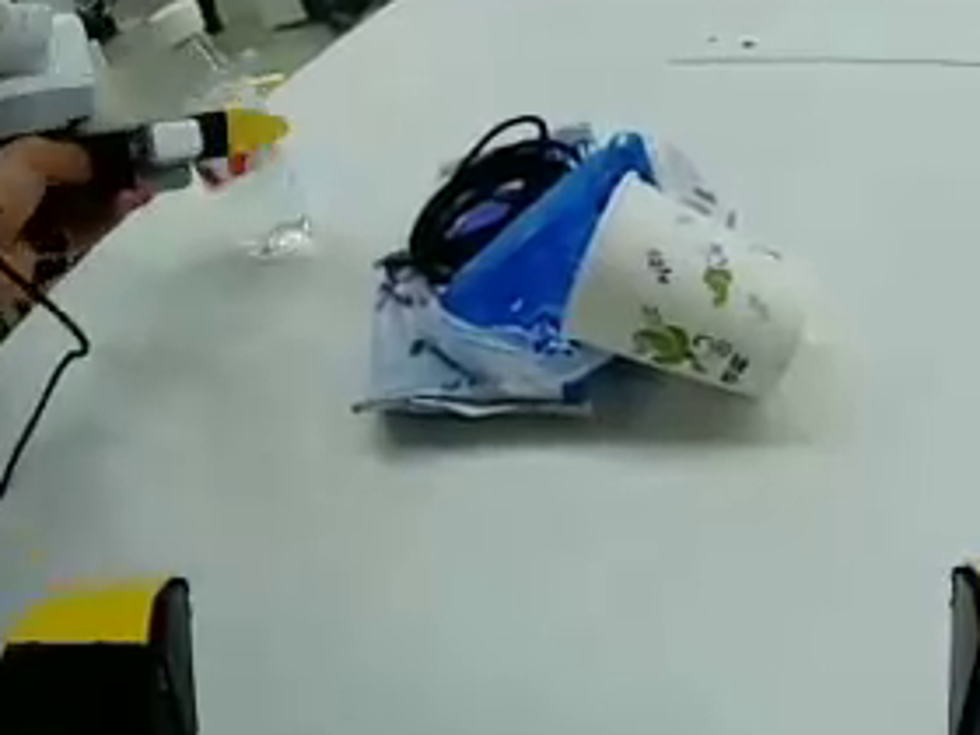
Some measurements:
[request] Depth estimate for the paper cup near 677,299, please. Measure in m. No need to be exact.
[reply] approx. 0.25 m
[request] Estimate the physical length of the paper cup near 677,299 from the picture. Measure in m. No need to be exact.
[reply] approx. 0.08 m
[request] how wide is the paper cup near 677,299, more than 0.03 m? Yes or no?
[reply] yes
